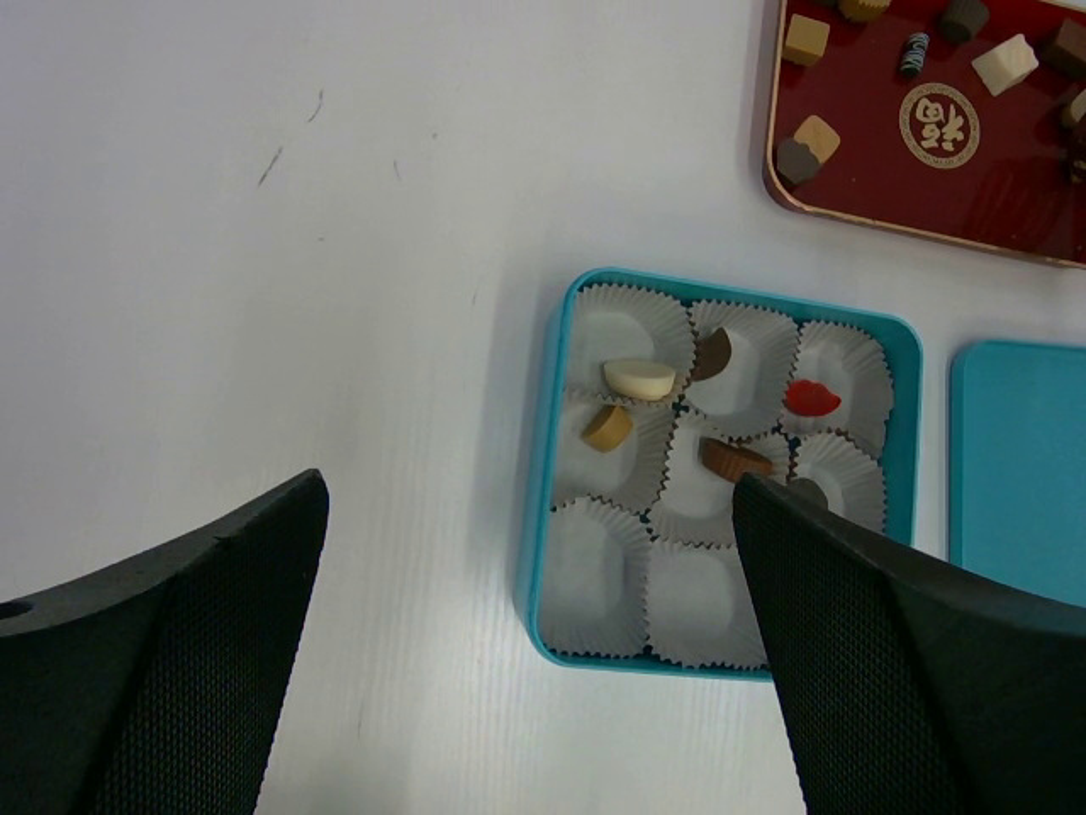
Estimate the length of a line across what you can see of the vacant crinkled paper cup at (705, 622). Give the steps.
Actual size: about 6.1 cm
Edge pixels: (704, 667), (708, 549)
Size in pixels = sqrt((708 - 704)^2 + (667 - 549)^2) = 118 px
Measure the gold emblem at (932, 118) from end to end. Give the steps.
Actual size: about 5.5 cm
Edge pixels: (908, 94), (970, 157)
Size in pixels = sqrt((970 - 908)^2 + (157 - 94)^2) = 88 px
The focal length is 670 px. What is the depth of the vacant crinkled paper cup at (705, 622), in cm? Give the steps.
Depth = focal length * actual size / size in pixels = 670 * 6.1 / 118 = 34.6 cm
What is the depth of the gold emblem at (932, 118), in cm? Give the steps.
Depth = focal length * actual size / size in pixels = 670 * 5.5 / 88 = 41.9 cm
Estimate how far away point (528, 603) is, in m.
0.302
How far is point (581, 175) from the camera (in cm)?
36.9
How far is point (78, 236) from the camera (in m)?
0.327
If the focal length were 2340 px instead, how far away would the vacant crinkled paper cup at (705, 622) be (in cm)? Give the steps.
Depth = focal length * actual size / size in pixels = 2340 * 6.1 / 118 = 121.0 cm
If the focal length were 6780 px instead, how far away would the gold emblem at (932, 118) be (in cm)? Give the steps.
Depth = focal length * actual size / size in pixels = 6780 * 5.5 / 88 = 423.8 cm
